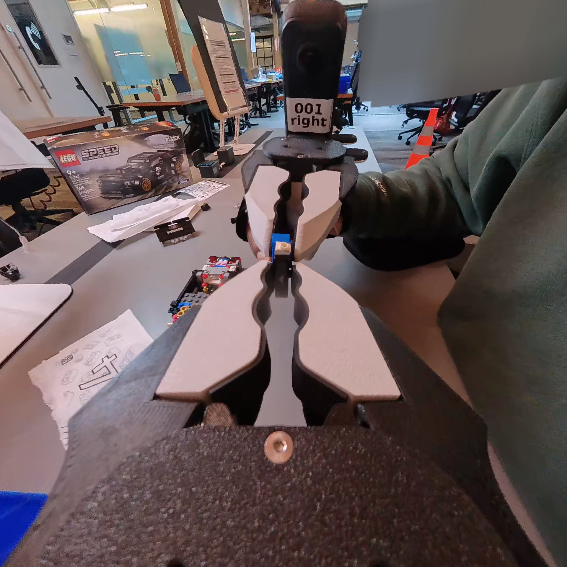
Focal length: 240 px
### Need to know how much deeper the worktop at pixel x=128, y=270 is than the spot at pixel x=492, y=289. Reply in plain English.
7.0 inches, approximately.

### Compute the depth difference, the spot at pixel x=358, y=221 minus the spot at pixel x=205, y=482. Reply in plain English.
It's 10.9 inches deeper.

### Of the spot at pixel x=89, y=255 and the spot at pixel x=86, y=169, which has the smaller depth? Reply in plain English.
Pretty sure it's the spot at pixel x=89, y=255.

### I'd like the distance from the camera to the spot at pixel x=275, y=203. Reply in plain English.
It's roughly 6.2 inches from the lens.

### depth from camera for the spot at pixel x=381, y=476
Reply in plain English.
Approximately 1.8 inches.

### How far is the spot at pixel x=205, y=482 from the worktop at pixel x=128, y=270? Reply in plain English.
About 16.5 inches, straight-line.

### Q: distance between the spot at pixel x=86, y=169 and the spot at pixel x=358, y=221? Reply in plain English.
roughly 22.3 inches

